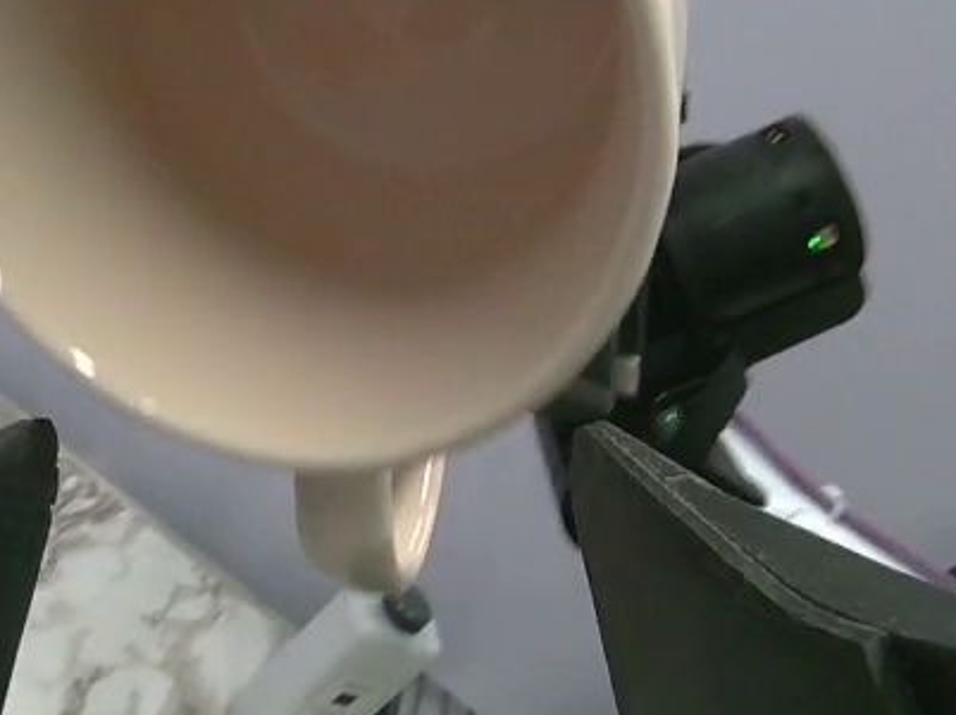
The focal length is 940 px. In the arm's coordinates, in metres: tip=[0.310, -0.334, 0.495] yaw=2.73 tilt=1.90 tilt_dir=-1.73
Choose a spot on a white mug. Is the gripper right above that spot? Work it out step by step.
White mug: pixel (282, 41)
Where the gripper would land: (309, 443)
Gap right in the image ≈ -0.037 m
Gap up in the image ≈ 0.042 m
Image right, in the arm's axes = (cos(yaw), sin(yaw)) = (cos(2.73), sin(2.73)) = (-0.916, 0.400)
Image up, in the arm's axes = (-sin(yaw), cos(yaw)) = (-0.400, -0.916)
Move = gap right · image right + gap up · image up = -0.037 · (-0.916, 0.400) + 0.042 · (-0.400, -0.916) = (0.017, -0.053) m
Goal = tip + move = (0.310, -0.334) + (0.017, -0.053) = (0.327, -0.387) m
Length of the move = √(0.017² + (-0.053)²) = 0.056 m
Lined up (within 0.02 m)? 0.056 ≥ 0.02, so no
